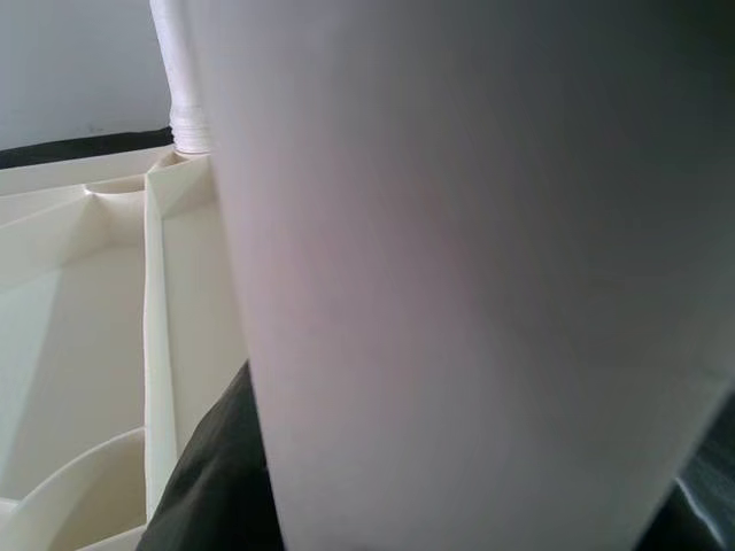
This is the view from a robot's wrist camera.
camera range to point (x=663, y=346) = 60 millimetres
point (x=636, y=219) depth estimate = 77 millimetres
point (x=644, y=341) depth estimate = 61 millimetres
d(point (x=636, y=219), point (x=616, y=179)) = 8 millimetres
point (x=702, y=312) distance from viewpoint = 64 millimetres
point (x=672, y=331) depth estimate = 61 millimetres
